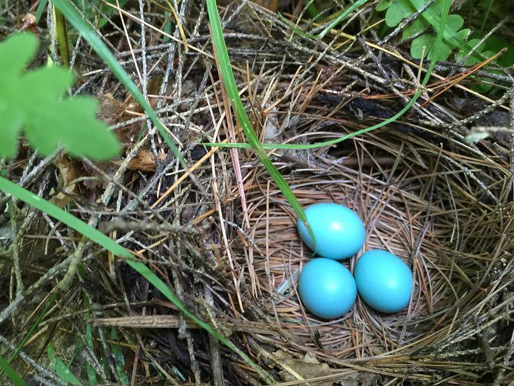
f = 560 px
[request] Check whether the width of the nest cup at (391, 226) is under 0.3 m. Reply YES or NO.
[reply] YES
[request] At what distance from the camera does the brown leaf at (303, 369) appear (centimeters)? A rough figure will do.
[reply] around 19 cm
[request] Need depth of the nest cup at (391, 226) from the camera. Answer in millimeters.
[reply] around 241 mm
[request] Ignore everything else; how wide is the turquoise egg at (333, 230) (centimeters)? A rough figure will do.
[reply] around 2 cm
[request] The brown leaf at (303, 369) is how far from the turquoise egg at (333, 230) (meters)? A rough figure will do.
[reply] around 0.06 m
